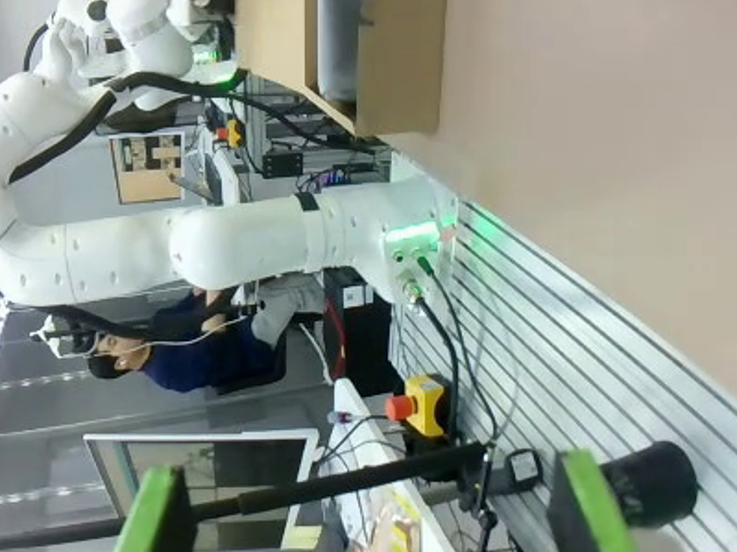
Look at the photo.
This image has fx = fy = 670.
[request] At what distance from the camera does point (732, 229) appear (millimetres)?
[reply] The camera is 324 mm from point (732, 229).
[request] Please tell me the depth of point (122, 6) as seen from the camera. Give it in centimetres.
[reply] Its depth is about 90.5 cm.
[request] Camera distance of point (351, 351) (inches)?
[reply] I'd say 95.5 in.
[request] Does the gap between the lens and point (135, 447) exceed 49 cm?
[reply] Yes
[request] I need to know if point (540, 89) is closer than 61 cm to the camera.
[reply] Yes
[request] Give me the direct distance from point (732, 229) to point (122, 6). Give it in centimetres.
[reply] About 89.4 cm apart.
